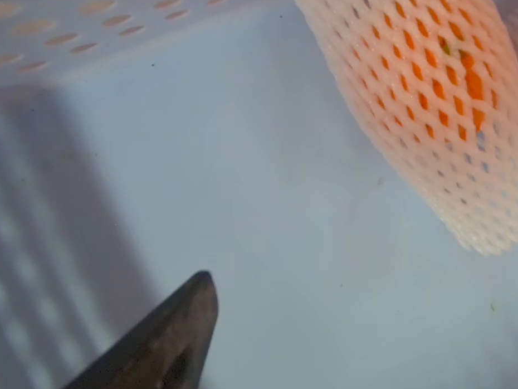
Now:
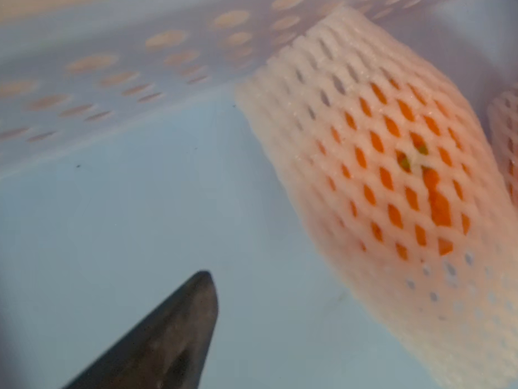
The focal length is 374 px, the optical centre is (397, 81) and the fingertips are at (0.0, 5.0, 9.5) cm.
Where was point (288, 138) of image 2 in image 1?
[344, 29]
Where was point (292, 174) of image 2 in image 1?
[347, 59]
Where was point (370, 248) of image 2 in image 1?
[418, 116]
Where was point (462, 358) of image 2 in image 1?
[484, 213]
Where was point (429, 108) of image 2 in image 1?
[464, 3]
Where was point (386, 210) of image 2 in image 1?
[431, 84]
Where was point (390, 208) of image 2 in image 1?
[434, 83]
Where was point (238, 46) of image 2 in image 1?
out of view
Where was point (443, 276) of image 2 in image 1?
[474, 141]
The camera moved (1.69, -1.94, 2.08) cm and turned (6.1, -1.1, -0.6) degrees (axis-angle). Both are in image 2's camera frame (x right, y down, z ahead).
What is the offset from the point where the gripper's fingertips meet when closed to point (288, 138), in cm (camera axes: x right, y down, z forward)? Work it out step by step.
Match in image 1: (344, 29)
Lens distortion: small, but non-square pixels can throw off triangulation
Depth ≈ 11.2 cm
Right of the camera = (x − centre x) × depth / focal length = (288 − 397) × 11.2 / 374 = -3.3 cm
Down from the camera = (y − centre y) × depth / focal length = (138 − 81) × 11.2 / 374 = 1.7 cm
Offset = (right, down, depth) − fingertips = (-3.3, 1.7, 11.2) − (0.0, 5.0, 9.5) = (-3.3, -3.3, 1.7) cm
Is that point where the fingertips would close? no
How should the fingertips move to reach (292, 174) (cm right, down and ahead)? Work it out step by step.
Match in image 1: (347, 59)
Lens distortion: small, but non-square pixels can throw off triangulation
Depth ≈ 11.2 cm
Right of the camera ≈ -3.2 cm
Down from the camera ≈ 2.6 cm
Offset = (right, down, depth) − fingertips = (-3.2, 2.6, 11.2) − (0.0, 5.0, 9.5) = (-3.2, -2.4, 1.7) cm
Is that point where the fingertips would close? no
